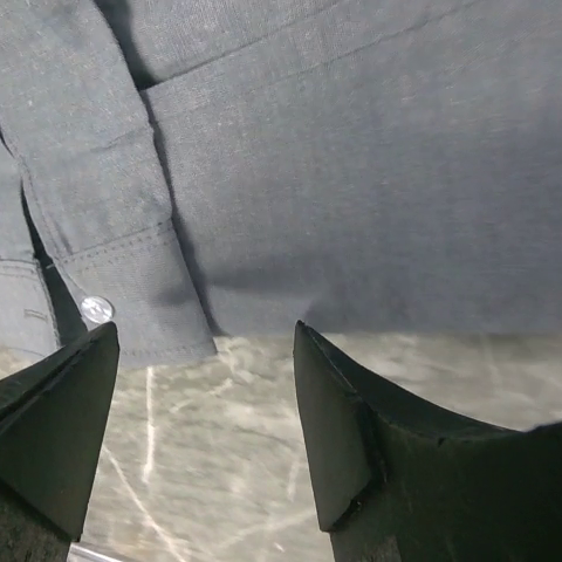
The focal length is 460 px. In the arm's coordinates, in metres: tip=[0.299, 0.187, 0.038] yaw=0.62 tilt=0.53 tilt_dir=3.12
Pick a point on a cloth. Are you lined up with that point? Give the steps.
Cloth: pixel (230, 169)
Where the gripper would land: (232, 299)
Gap right in the image ≈ -0.001 m
Gap up in the image ≈ 0.049 m
Image right, in the arm's axes = (cos(yaw), sin(yaw)) = (cos(0.62), sin(0.62)) = (0.814, 0.581)
Image up, in the arm's axes = (-sin(yaw), cos(yaw)) = (-0.581, 0.814)
Move = gap right · image right + gap up · image up = -0.001 · (0.814, 0.581) + 0.049 · (-0.581, 0.814) = (-0.029, 0.039) m
Target = tip + move = (0.299, 0.187) + (-0.029, 0.039) = (0.270, 0.226) m
Distance to move = √((-0.029)² + 0.039²) = 0.049 m
Lined up (within 0.02 m)? 0.049 ≥ 0.02, so no
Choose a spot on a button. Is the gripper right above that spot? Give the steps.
Button: pixel (97, 309)
Where the gripper would land: (232, 299)
Gap right in the image ≈ -0.046 m
Gap up in the image ≈ -0.005 m
Image right, in the arm's axes = (cos(yaw), sin(yaw)) = (cos(0.62), sin(0.62)) = (0.814, 0.581)
Image up, in the arm's axes = (-sin(yaw), cos(yaw)) = (-0.581, 0.814)
Move = gap right · image right + gap up · image up = -0.046 · (0.814, 0.581) + (-0.005) · (-0.581, 0.814) = (-0.035, -0.031) m
Target = tip + move = (0.299, 0.187) + (-0.035, -0.031) = (0.264, 0.156) m
Distance to move = √((-0.035)² + (-0.031)²) = 0.047 m
Lined up (within 0.02 m)? 0.047 ≥ 0.02, so no
